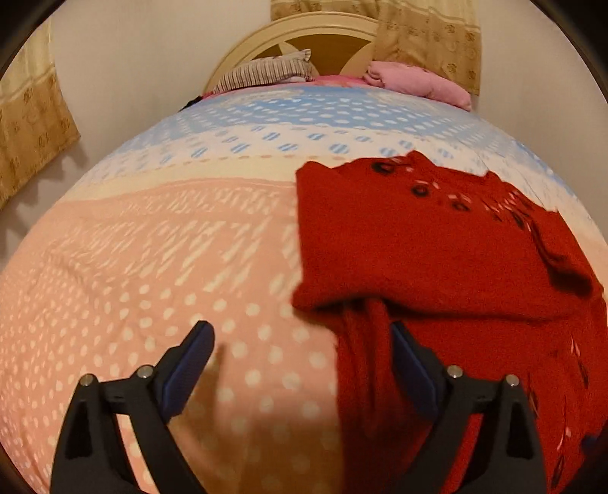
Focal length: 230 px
1. Estimate depth: the point at 109,342.
About 12.6 cm
2. Quick check: how far is the point at 482,369 from the point at 358,93?
About 94.2 cm
3. i need the depth for the point at 358,93
About 70.5 cm
4. Give me the range from the camera to the point at 200,225.
About 21.1 cm
5. Depth reading at the point at 339,145?
About 31.5 cm
6. Which sits further from the lens, the point at 482,369 or the point at 162,102?
The point at 162,102
